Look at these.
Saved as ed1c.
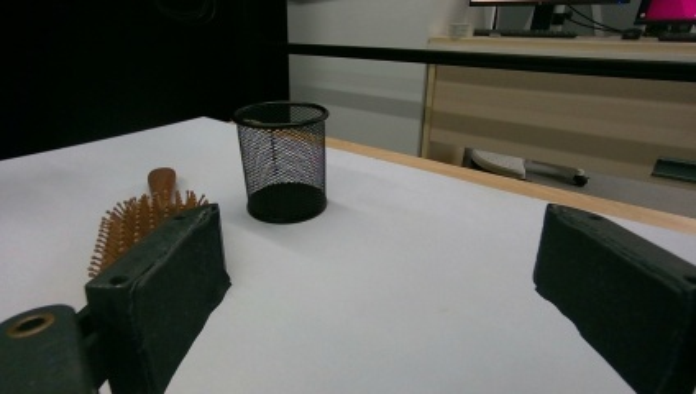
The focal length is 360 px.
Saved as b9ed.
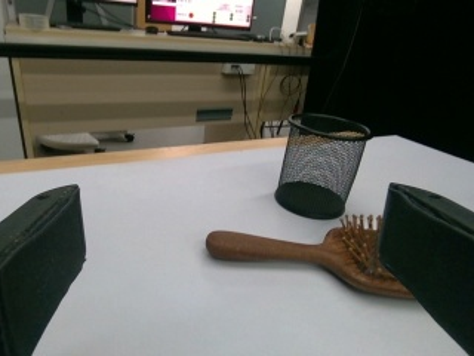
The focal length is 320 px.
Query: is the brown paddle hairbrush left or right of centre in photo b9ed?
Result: right
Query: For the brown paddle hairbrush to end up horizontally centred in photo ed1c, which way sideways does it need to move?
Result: right
